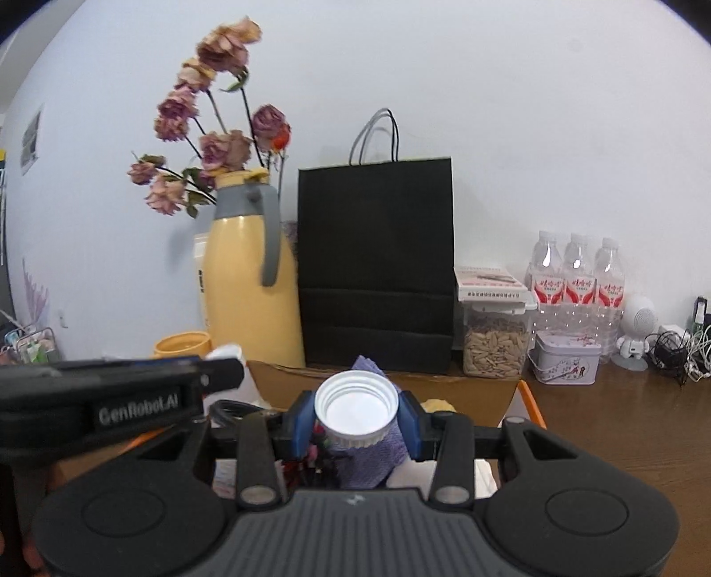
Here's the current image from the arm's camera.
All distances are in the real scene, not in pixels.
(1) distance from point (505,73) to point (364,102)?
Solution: 27.4 centimetres
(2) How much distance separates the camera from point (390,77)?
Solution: 49.3 centimetres
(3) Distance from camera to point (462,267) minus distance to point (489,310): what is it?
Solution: 11.8 centimetres
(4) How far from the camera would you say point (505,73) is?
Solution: 42.9 centimetres
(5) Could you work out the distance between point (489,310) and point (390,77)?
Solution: 46.3 centimetres
